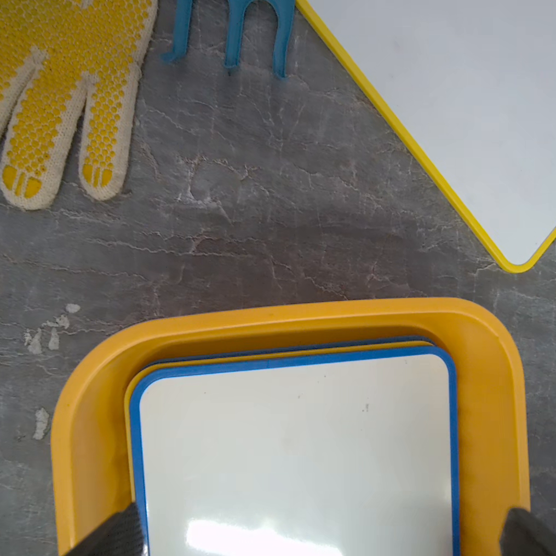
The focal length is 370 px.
**From the camera's view, is the claim 'the blue hand rake at [230, 34] is not left of the yellow dotted glove at [18, 84]' mistaken?
[A] yes
[B] no**
[B]

**If columns are counted from the image's right edge, is the yellow dotted glove at [18, 84]'s column number minus the blue hand rake at [230, 34]'s negative or positive?
[A] positive
[B] negative**
[A]

